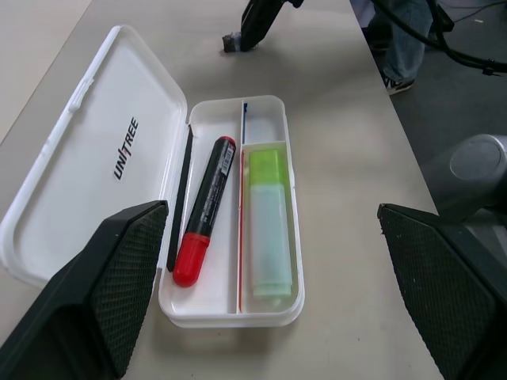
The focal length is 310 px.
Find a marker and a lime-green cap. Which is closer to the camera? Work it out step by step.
Marker: at (200, 227), depth ≈ 20.8 cm
Lime-green cap: at (264, 164), depth ≈ 23.5 cm
Compare the depths: 20.8 < 23.5
Closer to the camera: marker
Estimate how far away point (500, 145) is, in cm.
35.9
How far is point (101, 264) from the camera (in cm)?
6.3
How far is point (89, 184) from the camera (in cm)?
16.3
